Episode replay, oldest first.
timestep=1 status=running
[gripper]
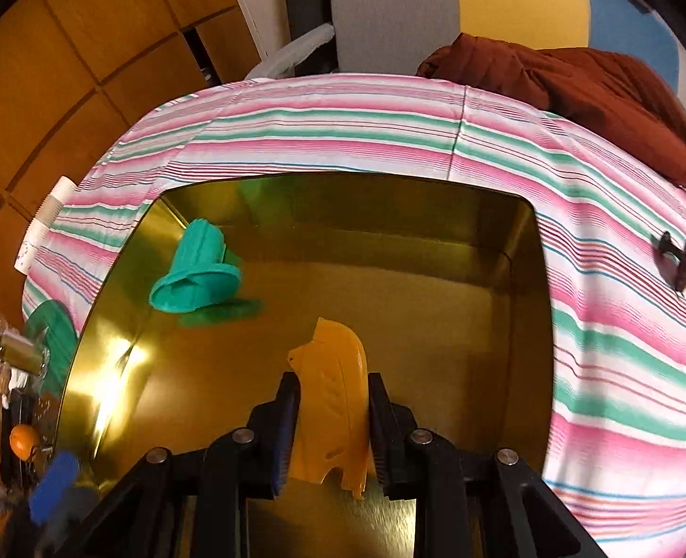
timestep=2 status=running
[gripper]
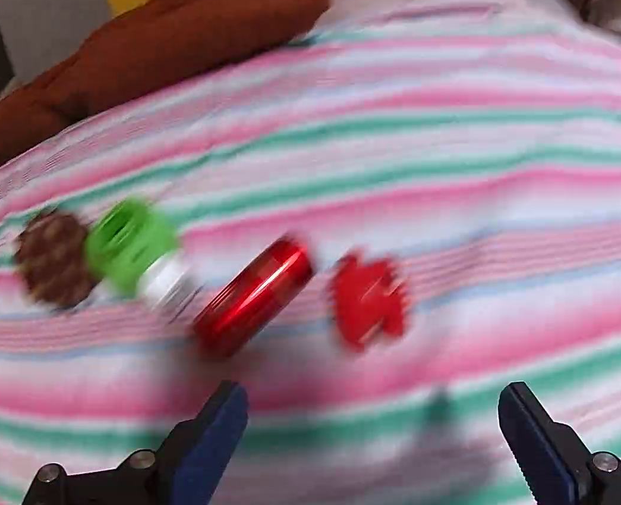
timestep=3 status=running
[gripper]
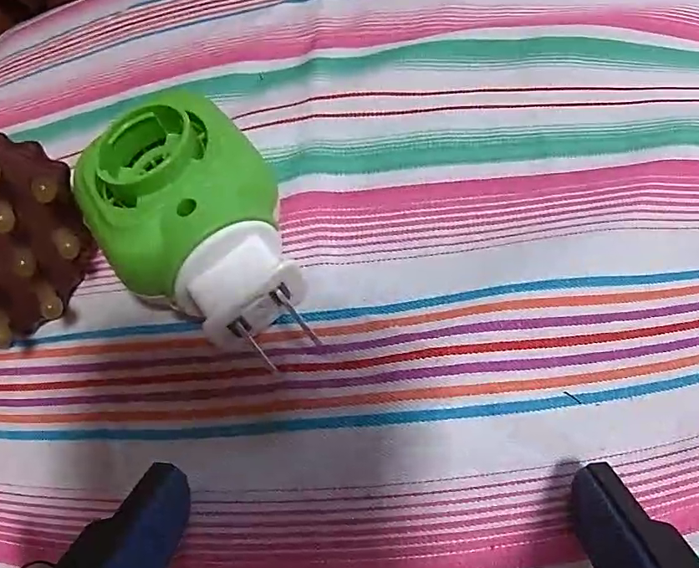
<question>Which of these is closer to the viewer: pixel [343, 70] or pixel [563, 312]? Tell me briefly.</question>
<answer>Looks like pixel [563, 312].</answer>
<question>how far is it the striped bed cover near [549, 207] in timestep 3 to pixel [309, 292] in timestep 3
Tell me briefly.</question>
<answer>Approximately 0.073 m.</answer>
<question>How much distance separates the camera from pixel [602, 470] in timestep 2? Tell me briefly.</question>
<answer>Its depth is about 0.050 m.</answer>
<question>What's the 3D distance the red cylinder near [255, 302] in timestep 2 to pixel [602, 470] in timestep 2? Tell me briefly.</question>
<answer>~0.145 m</answer>
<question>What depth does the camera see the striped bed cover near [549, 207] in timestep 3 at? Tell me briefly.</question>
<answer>I'd estimate 0.140 m.</answer>
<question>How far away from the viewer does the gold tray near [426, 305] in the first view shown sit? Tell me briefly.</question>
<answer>0.162 m from the camera.</answer>
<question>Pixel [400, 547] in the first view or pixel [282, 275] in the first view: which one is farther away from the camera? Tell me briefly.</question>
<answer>Farther: pixel [282, 275] in the first view</answer>
